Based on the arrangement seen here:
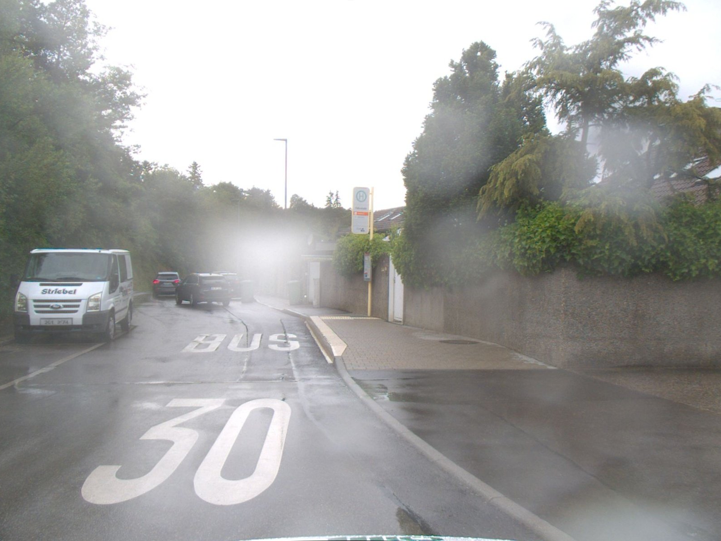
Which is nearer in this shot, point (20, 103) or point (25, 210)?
point (20, 103)

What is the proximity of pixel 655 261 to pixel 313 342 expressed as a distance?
6963mm

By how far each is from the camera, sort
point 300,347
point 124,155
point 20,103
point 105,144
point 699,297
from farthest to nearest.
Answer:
point 124,155
point 105,144
point 20,103
point 300,347
point 699,297

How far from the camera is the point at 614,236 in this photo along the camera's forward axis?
11.0 meters

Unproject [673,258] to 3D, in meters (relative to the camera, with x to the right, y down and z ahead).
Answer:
(4.75, -0.18, 11.12)

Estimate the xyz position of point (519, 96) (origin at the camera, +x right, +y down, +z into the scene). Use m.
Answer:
(2.77, -2.89, 12.72)

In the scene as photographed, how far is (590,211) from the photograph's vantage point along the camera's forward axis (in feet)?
35.6

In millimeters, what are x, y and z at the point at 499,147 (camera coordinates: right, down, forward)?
(2623, -2212, 13734)

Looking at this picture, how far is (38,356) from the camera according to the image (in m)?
14.7

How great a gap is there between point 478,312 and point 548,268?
2866 millimetres

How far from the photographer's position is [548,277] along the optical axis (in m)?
11.9

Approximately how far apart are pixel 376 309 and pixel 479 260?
317 inches

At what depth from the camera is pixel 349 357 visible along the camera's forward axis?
11.8 metres

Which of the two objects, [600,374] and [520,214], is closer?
[600,374]

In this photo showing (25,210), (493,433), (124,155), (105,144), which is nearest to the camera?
(493,433)

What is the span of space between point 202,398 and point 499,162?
7.56 m

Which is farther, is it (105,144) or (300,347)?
(105,144)

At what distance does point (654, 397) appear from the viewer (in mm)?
8762

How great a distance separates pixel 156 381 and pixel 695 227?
8358mm

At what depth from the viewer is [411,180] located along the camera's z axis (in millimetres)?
15199

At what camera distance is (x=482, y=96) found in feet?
49.1

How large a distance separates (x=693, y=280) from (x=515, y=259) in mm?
2809

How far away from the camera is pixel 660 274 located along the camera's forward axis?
37.8 feet
